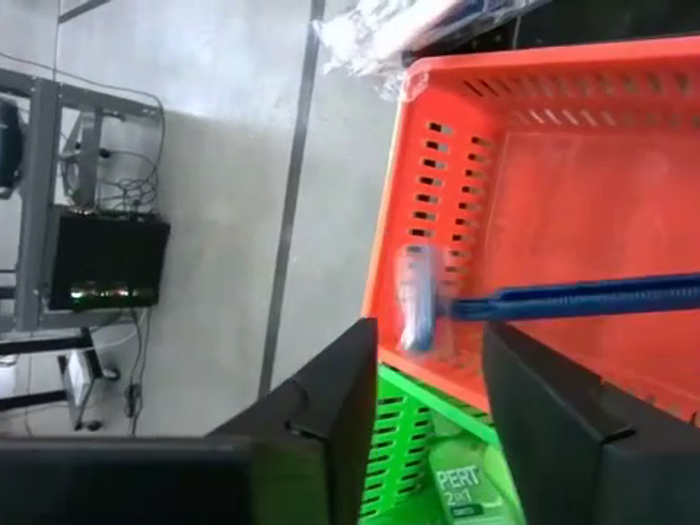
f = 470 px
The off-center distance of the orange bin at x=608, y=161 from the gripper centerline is 7.0cm to the right.
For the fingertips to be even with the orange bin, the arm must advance 8.1cm.
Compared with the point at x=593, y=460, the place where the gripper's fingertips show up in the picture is higher.
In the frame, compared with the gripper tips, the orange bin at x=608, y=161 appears higher.
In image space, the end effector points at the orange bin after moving up.
